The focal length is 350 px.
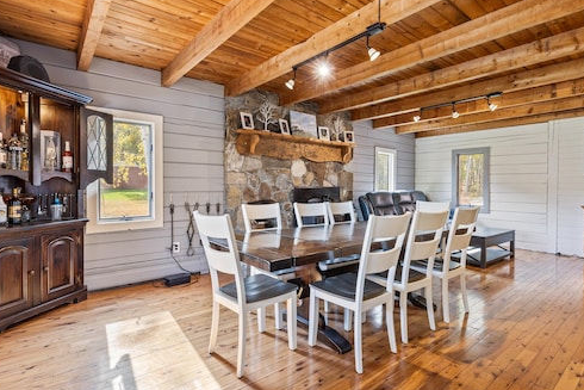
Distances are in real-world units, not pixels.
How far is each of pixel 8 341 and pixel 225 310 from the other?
1.61m

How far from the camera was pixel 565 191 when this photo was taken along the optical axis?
233 inches

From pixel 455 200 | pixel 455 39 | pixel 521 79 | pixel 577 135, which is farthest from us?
pixel 455 200

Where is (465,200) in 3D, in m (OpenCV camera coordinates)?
(3.72, 0.14, 7.38)

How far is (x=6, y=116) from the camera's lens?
10.6 ft

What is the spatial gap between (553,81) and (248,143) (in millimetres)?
3832

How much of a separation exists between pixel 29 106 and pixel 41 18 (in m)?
0.74

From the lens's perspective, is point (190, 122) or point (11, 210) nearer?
point (11, 210)

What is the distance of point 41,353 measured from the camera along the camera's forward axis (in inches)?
96.5

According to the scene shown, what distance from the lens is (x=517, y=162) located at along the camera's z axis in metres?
6.52

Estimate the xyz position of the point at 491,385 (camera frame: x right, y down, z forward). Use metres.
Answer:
(1.18, 1.13, 1.96)

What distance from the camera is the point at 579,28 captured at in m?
3.12

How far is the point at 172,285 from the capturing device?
4.10 meters

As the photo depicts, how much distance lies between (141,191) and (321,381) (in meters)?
3.21

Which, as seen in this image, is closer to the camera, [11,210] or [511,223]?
[11,210]

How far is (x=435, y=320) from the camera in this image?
9.81 feet

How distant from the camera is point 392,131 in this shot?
7.62 meters

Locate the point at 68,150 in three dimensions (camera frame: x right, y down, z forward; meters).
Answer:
(-2.17, -0.42, 3.56)

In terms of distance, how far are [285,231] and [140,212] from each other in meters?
2.10

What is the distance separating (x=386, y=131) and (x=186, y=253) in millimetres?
4899

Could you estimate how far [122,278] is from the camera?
4.09 meters

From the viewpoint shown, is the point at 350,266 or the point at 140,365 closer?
the point at 140,365

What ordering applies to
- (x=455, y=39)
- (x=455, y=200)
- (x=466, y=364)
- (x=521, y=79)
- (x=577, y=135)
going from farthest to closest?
(x=455, y=200), (x=577, y=135), (x=521, y=79), (x=455, y=39), (x=466, y=364)
